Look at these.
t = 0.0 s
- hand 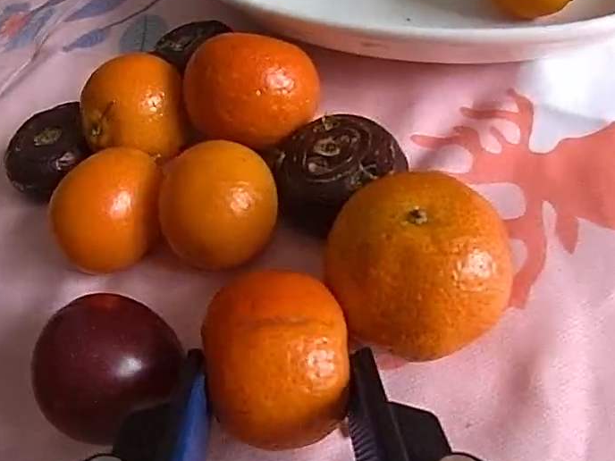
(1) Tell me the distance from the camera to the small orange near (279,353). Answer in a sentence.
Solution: By my estimate, the small orange near (279,353) is 0.108 m from the camera.
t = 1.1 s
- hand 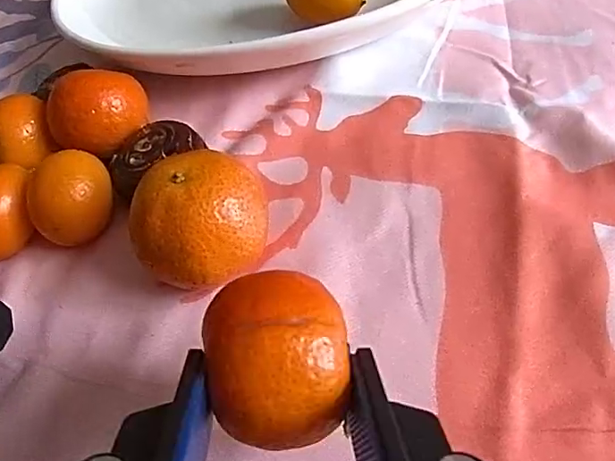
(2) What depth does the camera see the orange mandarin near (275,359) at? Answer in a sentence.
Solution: Seen from the camera, the orange mandarin near (275,359) lies at a depth of 0.106 m.
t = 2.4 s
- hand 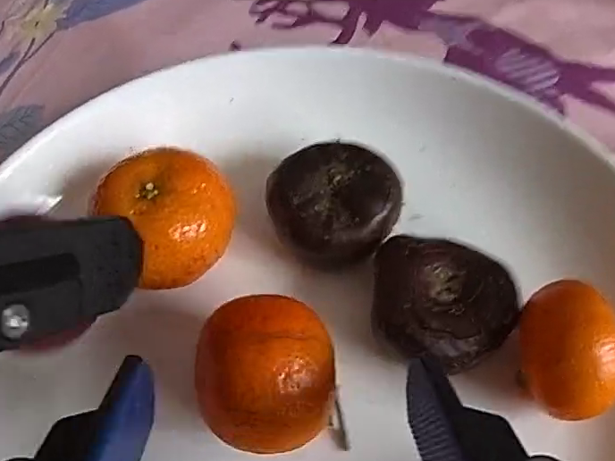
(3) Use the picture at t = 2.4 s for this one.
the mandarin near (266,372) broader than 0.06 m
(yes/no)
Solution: No
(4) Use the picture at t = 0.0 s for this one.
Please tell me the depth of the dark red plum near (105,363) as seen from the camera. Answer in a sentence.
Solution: The distance from the camera to the dark red plum near (105,363) is 0.118 m.
